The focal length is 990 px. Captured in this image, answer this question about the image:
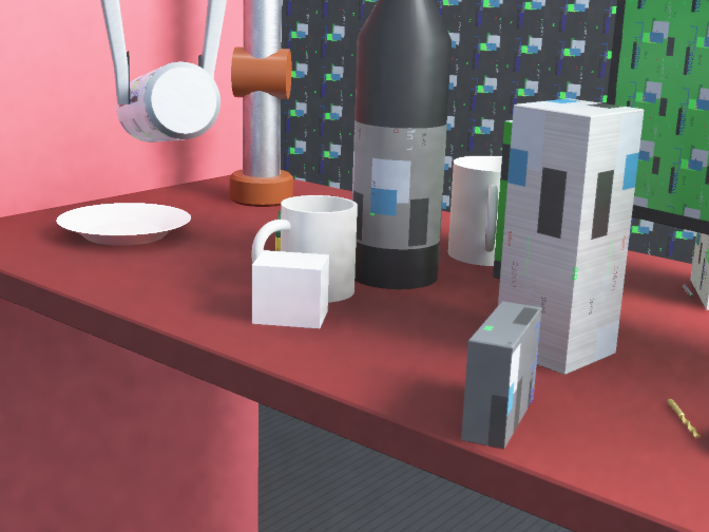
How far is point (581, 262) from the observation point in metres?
0.74

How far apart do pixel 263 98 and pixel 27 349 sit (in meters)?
0.42

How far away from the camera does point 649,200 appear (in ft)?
2.87

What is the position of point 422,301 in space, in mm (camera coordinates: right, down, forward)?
(63, 33, 920)

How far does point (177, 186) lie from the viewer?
4.431ft

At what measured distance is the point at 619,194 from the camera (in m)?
0.76

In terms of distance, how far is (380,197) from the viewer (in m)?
0.93

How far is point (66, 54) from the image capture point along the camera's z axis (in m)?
1.19

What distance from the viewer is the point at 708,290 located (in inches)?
36.14

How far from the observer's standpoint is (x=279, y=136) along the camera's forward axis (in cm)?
125.7

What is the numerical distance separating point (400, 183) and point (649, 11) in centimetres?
26.3

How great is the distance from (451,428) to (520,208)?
0.628ft

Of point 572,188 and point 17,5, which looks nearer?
point 572,188

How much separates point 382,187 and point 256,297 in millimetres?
170

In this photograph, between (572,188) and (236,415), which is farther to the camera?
(236,415)

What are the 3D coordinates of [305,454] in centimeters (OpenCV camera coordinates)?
(-12.7, 48.7, 256.9)

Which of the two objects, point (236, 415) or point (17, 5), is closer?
point (17, 5)
